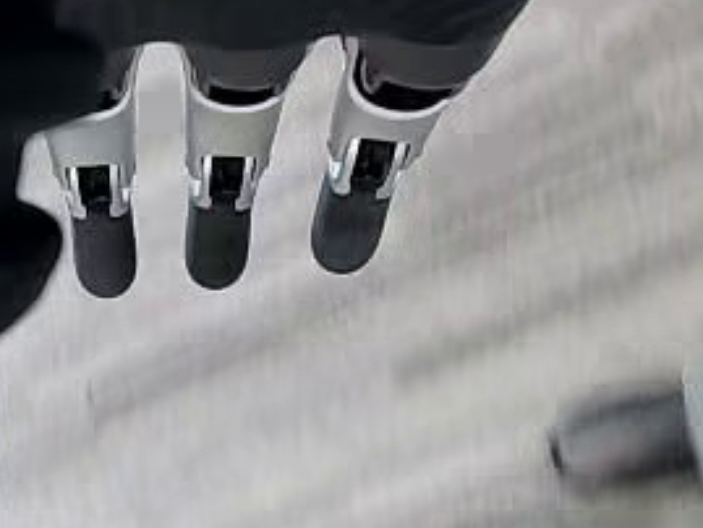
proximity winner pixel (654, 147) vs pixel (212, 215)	pixel (212, 215)
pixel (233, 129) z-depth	157 millimeters
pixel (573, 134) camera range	619 millimeters
